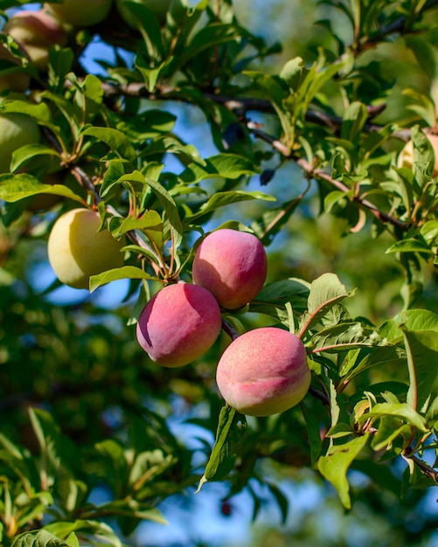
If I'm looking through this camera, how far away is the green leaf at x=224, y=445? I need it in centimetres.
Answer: 44.2 centimetres.
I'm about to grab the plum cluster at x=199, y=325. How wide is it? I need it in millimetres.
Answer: 87 millimetres.
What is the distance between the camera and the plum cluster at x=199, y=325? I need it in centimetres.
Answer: 45.0 centimetres.
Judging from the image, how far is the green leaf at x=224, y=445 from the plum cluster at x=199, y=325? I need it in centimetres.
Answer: 6.0 centimetres.
